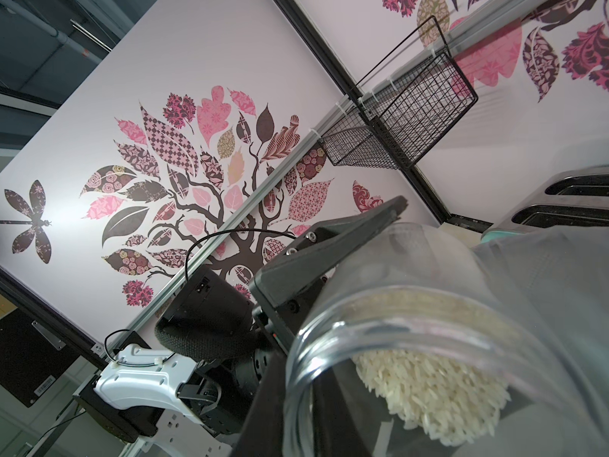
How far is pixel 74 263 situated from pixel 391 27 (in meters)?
0.941

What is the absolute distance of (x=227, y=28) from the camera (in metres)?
0.634

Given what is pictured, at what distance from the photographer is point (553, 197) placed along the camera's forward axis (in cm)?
34.1

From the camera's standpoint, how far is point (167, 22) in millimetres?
613

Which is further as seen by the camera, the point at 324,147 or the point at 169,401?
the point at 324,147

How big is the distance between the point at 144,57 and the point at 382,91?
590 millimetres

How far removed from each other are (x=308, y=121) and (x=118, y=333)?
80.3 cm

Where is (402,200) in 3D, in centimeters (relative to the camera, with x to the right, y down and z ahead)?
(4.5, -1.2, 11.8)

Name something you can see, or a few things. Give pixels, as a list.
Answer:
- rice [429, 391]

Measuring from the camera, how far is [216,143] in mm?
693

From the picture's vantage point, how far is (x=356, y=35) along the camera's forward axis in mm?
539

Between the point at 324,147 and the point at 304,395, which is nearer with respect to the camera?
the point at 304,395

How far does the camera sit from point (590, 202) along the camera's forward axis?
0.988 ft

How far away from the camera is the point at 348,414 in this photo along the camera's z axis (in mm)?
67

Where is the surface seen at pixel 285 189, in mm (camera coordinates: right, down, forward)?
(-58, -108, 749)

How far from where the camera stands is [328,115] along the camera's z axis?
68.9cm

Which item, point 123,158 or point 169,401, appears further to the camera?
point 123,158

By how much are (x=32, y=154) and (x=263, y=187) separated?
1.937 feet
